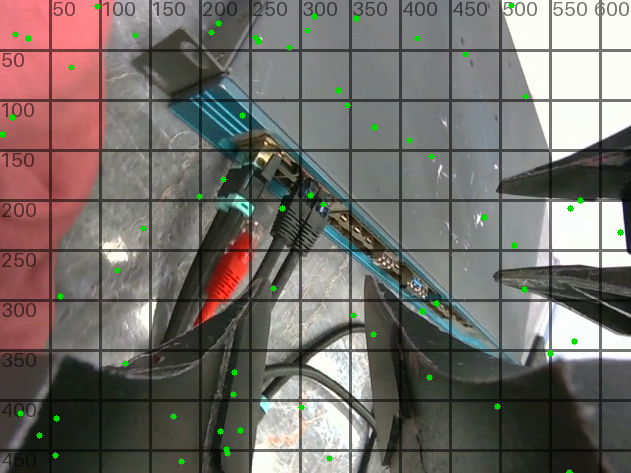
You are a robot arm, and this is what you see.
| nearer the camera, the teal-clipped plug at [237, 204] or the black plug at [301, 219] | The teal-clipped plug |
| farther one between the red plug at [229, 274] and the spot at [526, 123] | The spot at [526, 123] |
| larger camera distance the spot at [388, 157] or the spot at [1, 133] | The spot at [388, 157] |
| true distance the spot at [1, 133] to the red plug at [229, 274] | 4 in |
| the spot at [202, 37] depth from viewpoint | 7 in |
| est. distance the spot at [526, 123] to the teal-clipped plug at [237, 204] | 16 in |
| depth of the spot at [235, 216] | 7 in |
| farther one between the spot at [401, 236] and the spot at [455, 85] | The spot at [455, 85] |
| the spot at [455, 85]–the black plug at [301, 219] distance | 7 in |
